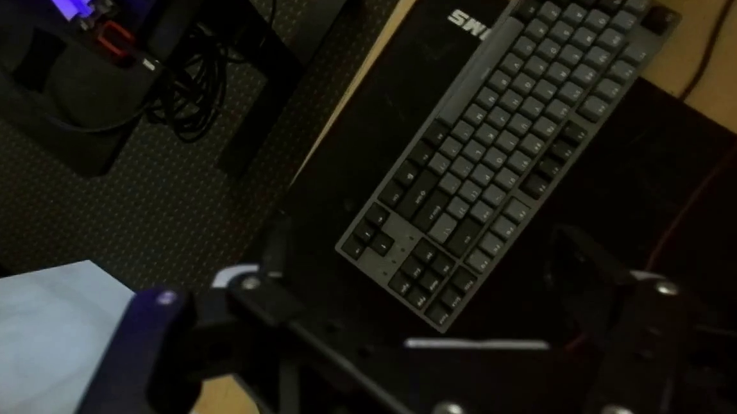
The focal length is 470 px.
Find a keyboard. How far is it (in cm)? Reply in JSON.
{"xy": [581, 31], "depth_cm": 42.5}
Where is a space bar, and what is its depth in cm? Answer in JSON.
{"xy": [504, 36], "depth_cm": 44.0}
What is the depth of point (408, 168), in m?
0.450
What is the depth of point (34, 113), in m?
0.570
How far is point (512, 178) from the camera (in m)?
0.426
